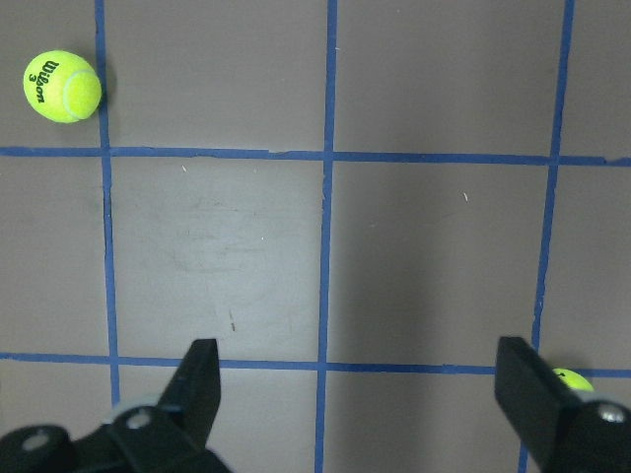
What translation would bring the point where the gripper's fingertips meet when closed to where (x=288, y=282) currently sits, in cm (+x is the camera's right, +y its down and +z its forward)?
(-5.1, 1.4, 35.4)

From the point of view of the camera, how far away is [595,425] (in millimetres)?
95

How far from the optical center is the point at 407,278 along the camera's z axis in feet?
1.675

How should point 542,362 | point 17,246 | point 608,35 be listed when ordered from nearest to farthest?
point 542,362 < point 608,35 < point 17,246

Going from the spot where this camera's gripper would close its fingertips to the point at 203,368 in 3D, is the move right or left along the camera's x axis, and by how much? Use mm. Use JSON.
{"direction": "left", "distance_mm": 44}

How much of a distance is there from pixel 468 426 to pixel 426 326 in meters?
0.132

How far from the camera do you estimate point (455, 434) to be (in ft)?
1.765

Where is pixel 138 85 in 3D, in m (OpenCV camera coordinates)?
(-0.194, -0.157, 0.483)

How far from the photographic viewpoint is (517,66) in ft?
1.560

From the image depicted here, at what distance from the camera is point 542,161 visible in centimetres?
48.9

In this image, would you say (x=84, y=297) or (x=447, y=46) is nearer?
(x=447, y=46)

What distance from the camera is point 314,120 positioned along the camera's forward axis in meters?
0.486

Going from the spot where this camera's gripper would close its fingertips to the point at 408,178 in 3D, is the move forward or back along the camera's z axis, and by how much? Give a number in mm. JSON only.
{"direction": "forward", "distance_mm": 335}

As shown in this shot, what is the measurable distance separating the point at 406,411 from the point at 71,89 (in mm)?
489

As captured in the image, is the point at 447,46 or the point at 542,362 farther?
the point at 447,46

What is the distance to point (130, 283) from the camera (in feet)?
1.691

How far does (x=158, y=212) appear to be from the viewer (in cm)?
50.3

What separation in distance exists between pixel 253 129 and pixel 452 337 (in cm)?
31.7

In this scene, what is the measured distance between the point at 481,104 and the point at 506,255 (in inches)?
6.47

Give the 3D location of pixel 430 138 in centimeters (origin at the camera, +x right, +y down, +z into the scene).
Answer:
(11.3, -10.2, 48.7)

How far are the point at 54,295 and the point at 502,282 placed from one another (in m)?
0.501

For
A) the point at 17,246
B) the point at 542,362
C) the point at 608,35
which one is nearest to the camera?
the point at 542,362

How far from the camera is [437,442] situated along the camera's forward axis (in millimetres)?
540

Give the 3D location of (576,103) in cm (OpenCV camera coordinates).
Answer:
(26.4, -13.7, 48.0)

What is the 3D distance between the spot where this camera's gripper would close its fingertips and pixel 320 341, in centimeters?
37.3

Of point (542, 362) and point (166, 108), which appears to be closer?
point (542, 362)

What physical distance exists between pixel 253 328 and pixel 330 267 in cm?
11.2
